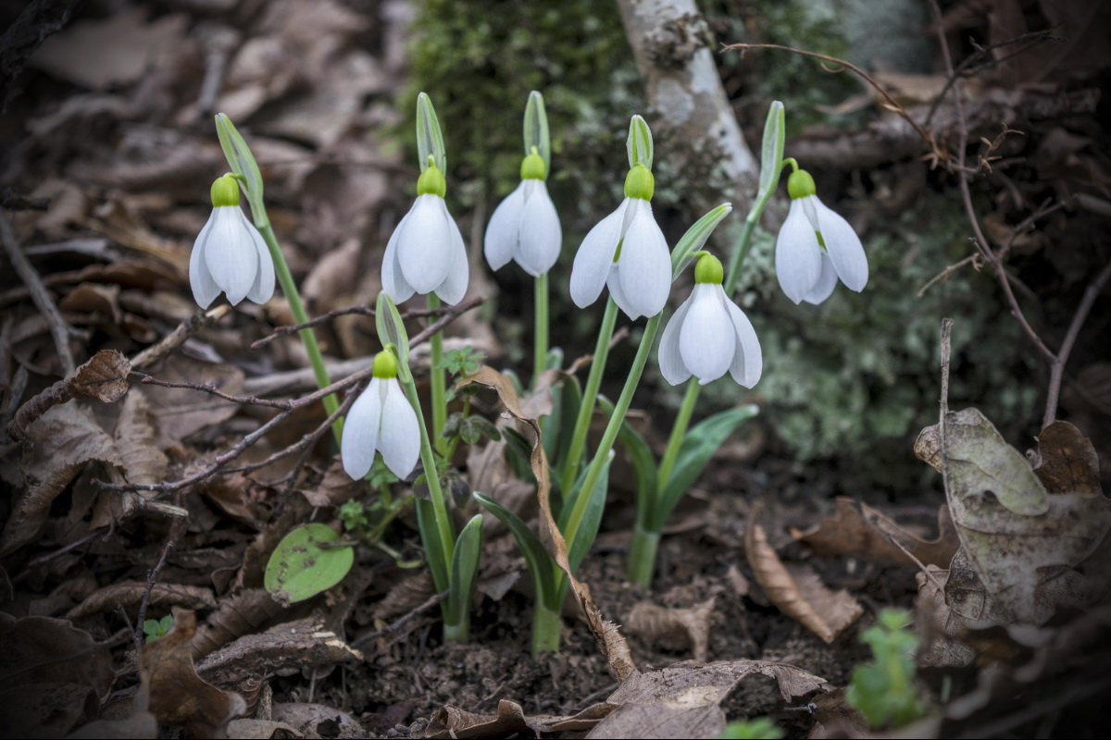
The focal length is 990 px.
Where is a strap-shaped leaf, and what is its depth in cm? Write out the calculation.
Position in the image: (698, 455)
Endpoints: (651, 523), (749, 404)
Size in pixels = sqrt((749 - 651)^2 + (523 - 404)^2) = 154 px
Actual size ≈ 3.5 cm
Distance = focal length * actual size / size in pixels = 990 * 3.5 / 154 = 22.5 cm
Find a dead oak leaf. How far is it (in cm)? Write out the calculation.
Position in the image: (799, 589)
Endpoints: (744, 543), (845, 627)
Size in pixels = sqrt((845 - 744)^2 + (627 - 543)^2) = 131 px
Actual size ≈ 3.0 cm
Distance = focal length * actual size / size in pixels = 990 * 3.0 / 131 = 22.7 cm
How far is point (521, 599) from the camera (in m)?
0.225
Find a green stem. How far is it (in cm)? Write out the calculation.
Position in the image: (612, 427)
Endpoints: (567, 540), (659, 314)
Size in pixels = sqrt((659 - 567)^2 + (540 - 314)^2) = 244 px
Actual size ≈ 4.6 cm
Distance = focal length * actual size / size in pixels = 990 * 4.6 / 244 = 18.7 cm
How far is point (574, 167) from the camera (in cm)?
28.1
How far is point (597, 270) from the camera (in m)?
0.174
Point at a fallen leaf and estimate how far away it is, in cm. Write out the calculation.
Position in the image: (878, 536)
Endpoints: (793, 532), (957, 545)
Size in pixels = sqrt((957 - 793)^2 + (545 - 532)^2) = 165 px
Actual size ≈ 3.8 cm
Distance = focal length * actual size / size in pixels = 990 * 3.8 / 165 = 22.8 cm
